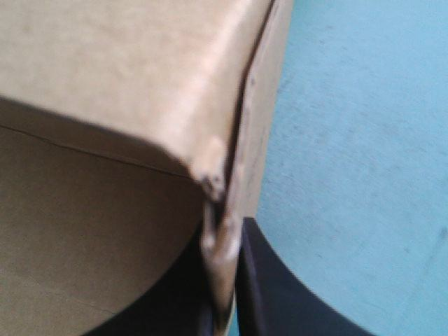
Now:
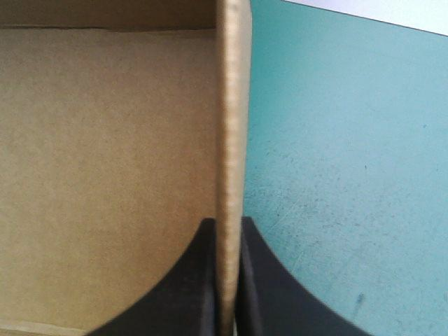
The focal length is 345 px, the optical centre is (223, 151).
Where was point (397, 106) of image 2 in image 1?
out of view
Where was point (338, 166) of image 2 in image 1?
[419, 85]
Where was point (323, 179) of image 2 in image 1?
[402, 97]
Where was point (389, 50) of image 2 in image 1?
out of view
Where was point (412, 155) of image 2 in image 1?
out of view
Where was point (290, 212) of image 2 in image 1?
[362, 128]
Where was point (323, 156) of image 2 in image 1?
[403, 72]
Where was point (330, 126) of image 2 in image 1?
[410, 40]
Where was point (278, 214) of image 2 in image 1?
[349, 128]
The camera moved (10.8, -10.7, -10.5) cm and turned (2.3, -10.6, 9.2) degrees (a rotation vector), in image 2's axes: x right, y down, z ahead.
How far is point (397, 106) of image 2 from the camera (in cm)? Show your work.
In image 1: out of view, so can't triangulate
Depth ≈ 43.5 cm
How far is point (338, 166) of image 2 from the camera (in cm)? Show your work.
In image 1: (419, 85)
Lens distortion: small
Corrected for the turn = (419, 85) rotated by (-2.3, 10.6, -9.2) degrees = (497, 52)
Parallax in x = 497 - 338 = 159 px
Pixels from centre = 497 - 223 = 274 px
Depth = (focal length · move right - pixels from centre · move ahead) / parallax = (345 · 10.8 - 274 · (-10.5)) / 159 = (3726 - (-2877)) / 159 = 6603 / 159 = 41.5 cm
